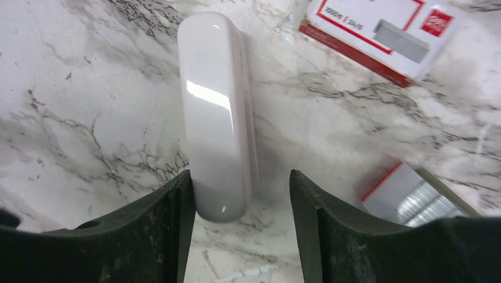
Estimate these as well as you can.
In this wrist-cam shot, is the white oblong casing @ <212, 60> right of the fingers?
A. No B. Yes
A
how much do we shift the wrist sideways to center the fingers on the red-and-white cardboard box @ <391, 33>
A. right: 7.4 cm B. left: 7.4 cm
A
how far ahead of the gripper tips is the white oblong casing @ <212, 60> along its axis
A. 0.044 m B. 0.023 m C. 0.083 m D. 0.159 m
B
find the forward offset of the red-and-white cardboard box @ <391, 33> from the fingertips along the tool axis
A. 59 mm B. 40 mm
B
